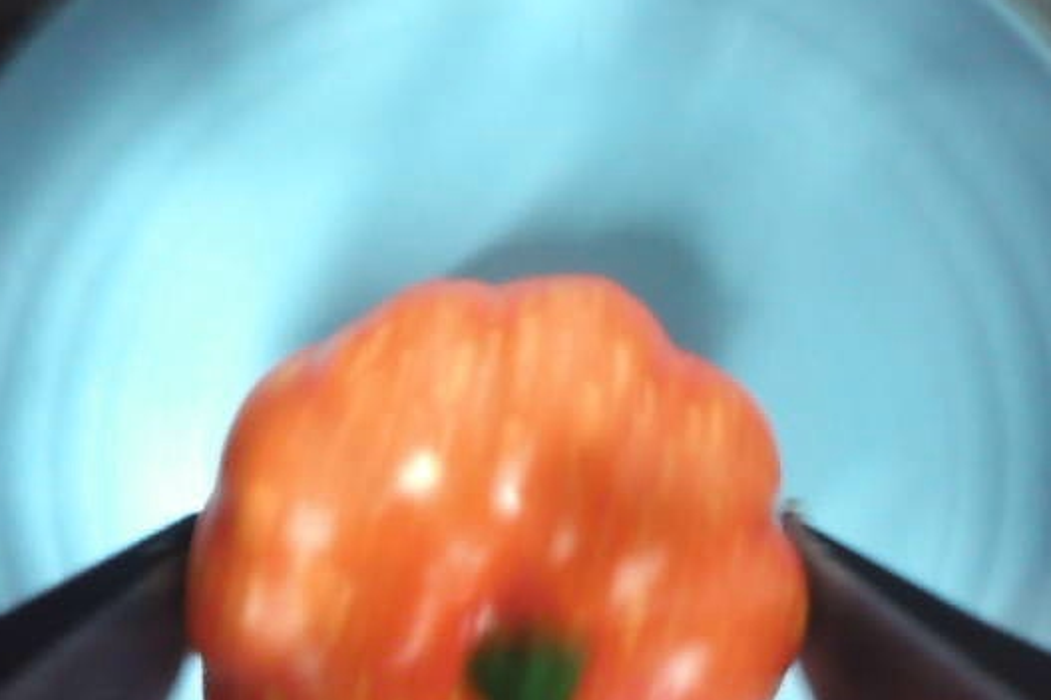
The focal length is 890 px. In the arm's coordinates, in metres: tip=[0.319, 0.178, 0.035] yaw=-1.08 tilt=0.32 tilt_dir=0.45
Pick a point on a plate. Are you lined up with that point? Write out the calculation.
Plate: at (749, 106)
Where the gripper would land: (493, 536)
Offset right in the picture ~ 0.042 m
Offset up in the picture ~ 0.070 m
Picture right, in the arm's axes = (cos(yaw), sin(yaw)) = (cos(-1.08), sin(-1.08)) = (0.471, -0.882)
Picture up, in the arm's axes = (-sin(yaw), cos(yaw)) = (0.882, 0.471)
Move = offset right * picture right + offset up * picture up = 0.042 * (0.471, -0.882) + 0.070 * (0.882, 0.471) = (0.082, -0.004) m
New position = tip + move = (0.319, 0.178) + (0.082, -0.004) = (0.401, 0.174) m
Distance to move = sqrt(0.082**2 + (-0.004)**2) = 0.082 m
Lined up (within 0.02 m)? 0.082 >= 0.02, so no
